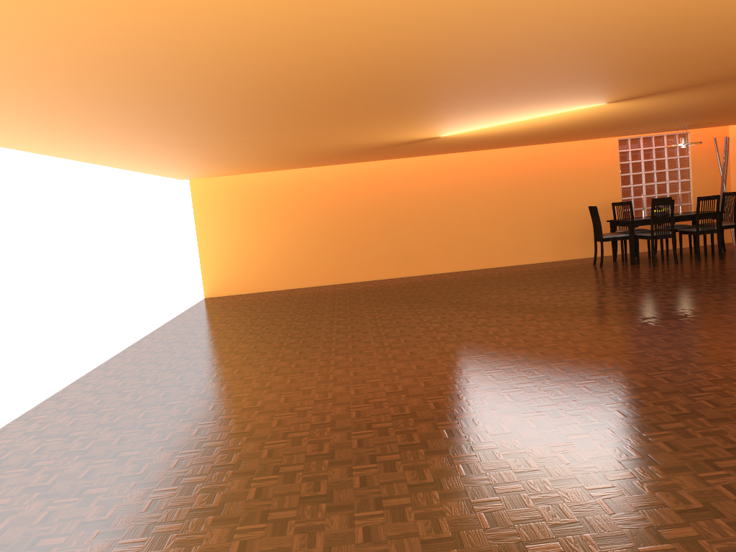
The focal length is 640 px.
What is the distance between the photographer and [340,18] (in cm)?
211

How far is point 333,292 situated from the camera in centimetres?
859

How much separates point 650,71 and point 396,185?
5.72 m

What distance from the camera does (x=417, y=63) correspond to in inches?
115

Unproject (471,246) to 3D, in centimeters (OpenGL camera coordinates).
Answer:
(154, 44, -949)

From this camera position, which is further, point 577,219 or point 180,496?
point 577,219

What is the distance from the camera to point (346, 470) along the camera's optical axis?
8.80 feet

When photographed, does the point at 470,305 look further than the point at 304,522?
Yes

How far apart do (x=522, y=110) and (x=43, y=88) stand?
11.5ft

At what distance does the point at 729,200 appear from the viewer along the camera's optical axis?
8.50 metres

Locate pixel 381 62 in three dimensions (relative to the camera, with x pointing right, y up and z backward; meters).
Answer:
(0.06, 0.94, -2.81)

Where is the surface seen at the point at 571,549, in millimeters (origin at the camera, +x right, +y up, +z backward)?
(614, -827, -1928)

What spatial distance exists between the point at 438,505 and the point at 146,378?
307cm

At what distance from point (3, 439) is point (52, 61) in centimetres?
233

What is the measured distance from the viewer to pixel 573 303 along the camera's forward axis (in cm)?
596

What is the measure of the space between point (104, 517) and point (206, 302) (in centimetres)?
651

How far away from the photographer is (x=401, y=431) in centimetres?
307

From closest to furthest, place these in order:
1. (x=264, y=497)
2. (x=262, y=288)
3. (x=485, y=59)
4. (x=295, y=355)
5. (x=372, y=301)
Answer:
(x=264, y=497) → (x=485, y=59) → (x=295, y=355) → (x=372, y=301) → (x=262, y=288)

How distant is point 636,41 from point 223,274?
7370 millimetres

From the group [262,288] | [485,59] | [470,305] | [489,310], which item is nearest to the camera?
[485,59]

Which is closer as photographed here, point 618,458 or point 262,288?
point 618,458

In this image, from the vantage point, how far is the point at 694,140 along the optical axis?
372 inches

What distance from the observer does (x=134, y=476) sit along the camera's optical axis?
2.86 metres
